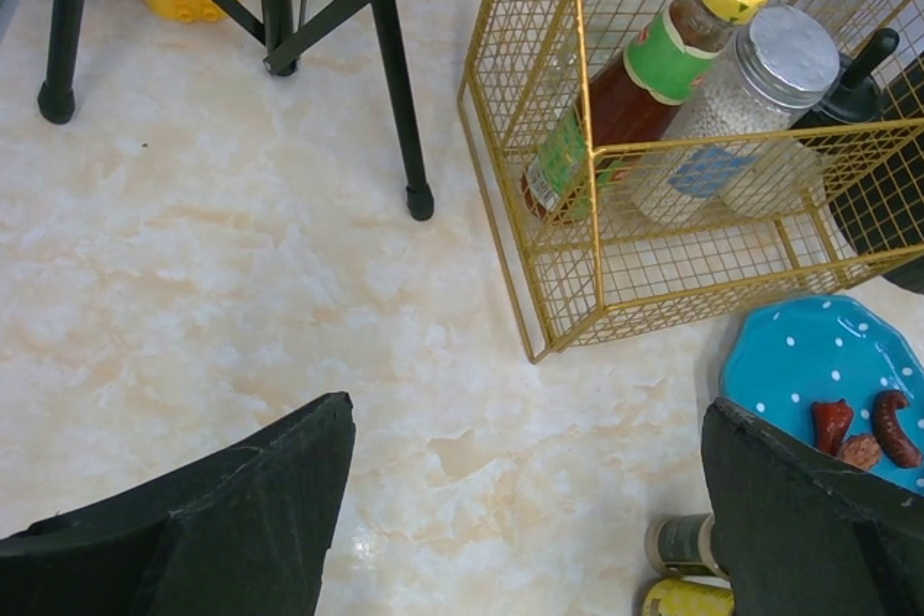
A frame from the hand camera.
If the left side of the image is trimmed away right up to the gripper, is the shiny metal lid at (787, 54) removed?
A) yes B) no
B)
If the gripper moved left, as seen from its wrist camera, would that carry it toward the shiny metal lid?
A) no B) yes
A)
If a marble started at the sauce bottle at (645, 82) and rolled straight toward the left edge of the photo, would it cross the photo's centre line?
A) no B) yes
B)
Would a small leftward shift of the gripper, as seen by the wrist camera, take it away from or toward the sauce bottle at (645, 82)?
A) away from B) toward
A)
